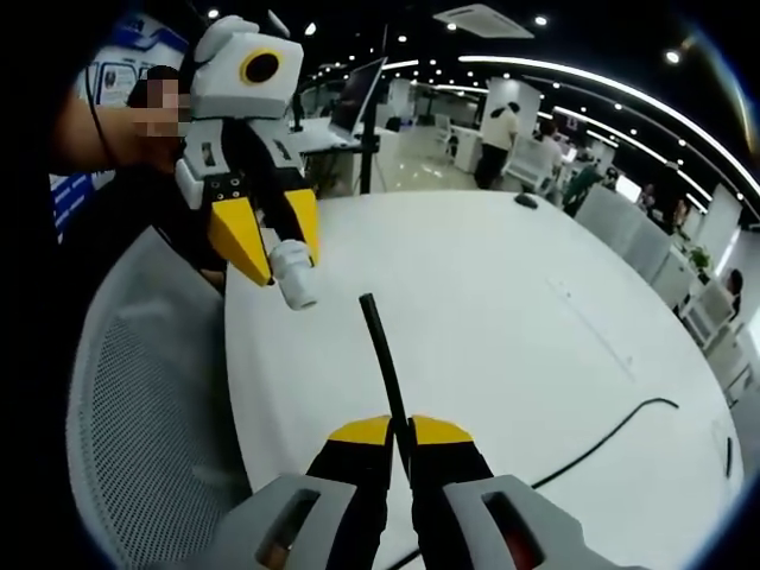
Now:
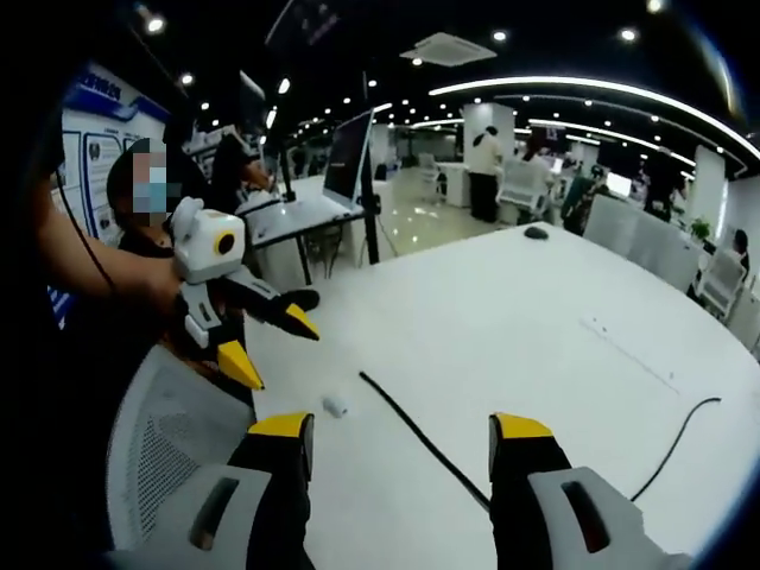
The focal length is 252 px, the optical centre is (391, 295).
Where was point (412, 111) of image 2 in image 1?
[438, 72]
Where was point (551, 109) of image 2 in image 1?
[579, 103]
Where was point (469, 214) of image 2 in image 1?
[473, 180]
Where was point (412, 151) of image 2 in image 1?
[431, 111]
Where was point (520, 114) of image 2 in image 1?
[547, 99]
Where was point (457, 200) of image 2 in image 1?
[465, 164]
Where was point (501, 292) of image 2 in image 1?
[476, 238]
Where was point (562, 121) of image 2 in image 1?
[588, 117]
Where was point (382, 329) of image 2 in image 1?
[356, 245]
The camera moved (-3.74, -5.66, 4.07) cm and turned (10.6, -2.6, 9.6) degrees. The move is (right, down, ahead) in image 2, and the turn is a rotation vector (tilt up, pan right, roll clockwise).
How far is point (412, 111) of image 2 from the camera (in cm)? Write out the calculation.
Same point in image 1: (438, 72)
Lens distortion: too large to triangulate
Depth by eye ≈ 486.2 cm
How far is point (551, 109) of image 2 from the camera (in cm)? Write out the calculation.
Same point in image 1: (579, 103)
Lens distortion: too large to triangulate
Depth by eye ≈ 372.5 cm
